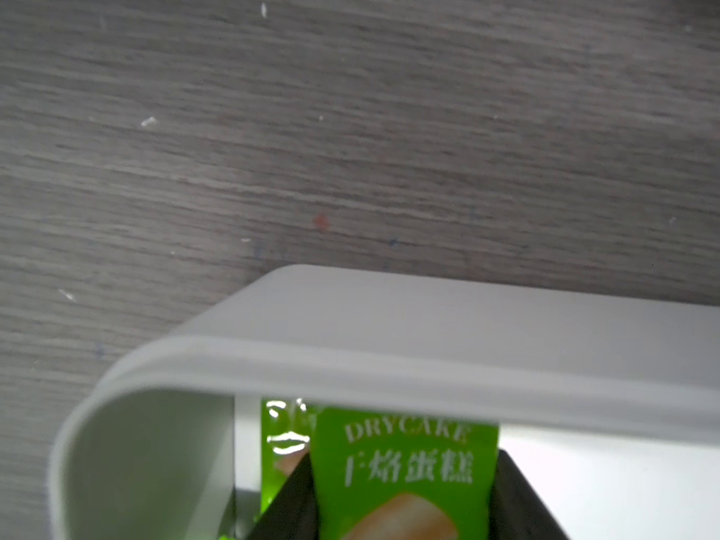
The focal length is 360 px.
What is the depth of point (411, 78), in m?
0.092
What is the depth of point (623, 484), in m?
0.110
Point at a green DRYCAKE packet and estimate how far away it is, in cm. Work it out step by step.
Location: (405, 471)
Edges: (318, 503), (489, 518)
Apparent size = sqrt((489 - 318)^2 + (518 - 503)^2) = 172 px
Real size: about 3.2 cm
Depth = focal length * real size / apparent size = 360 * 3.2 / 172 = 6.7 cm
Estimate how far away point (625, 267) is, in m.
0.101
